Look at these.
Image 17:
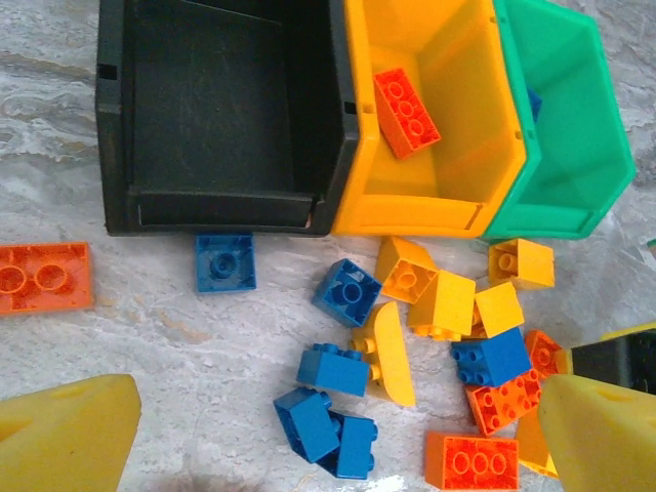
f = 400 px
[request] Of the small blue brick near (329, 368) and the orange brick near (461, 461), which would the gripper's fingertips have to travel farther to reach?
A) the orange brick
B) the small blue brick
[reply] A
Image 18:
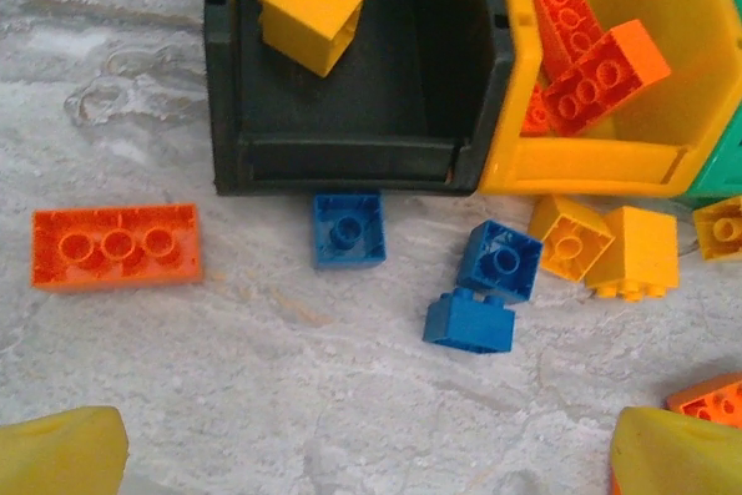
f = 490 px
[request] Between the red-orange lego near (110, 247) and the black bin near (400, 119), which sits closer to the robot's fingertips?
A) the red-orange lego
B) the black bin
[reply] A
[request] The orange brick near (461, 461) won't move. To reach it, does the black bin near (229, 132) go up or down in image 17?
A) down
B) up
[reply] A
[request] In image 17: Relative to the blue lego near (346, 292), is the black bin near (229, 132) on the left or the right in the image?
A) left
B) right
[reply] A
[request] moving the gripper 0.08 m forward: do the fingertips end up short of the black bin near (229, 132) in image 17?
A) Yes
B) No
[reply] A
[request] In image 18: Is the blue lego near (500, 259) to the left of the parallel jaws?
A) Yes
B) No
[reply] B
